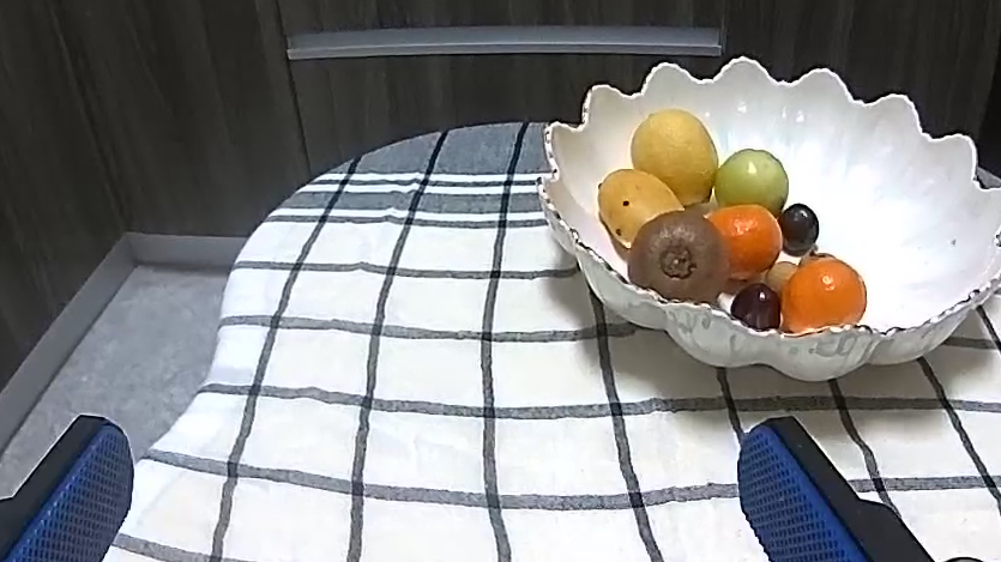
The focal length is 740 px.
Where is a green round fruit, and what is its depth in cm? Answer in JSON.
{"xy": [753, 174], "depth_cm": 41.4}
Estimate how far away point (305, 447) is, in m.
0.336
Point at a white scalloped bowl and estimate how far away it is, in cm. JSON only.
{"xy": [899, 201], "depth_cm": 41.5}
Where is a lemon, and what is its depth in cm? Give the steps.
Location: (673, 147)
Endpoints: (640, 123), (714, 180)
Size in pixels = sqrt((714 - 640)**2 + (180 - 123)**2) = 93 px
Physical size ~ 5.9 cm
Depth = focal length * physical size / size in pixels = 740 * 5.9 / 93 = 46.9 cm
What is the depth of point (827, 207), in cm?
44.7
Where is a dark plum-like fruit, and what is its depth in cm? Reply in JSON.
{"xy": [800, 223], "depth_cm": 40.2}
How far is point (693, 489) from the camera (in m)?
0.295
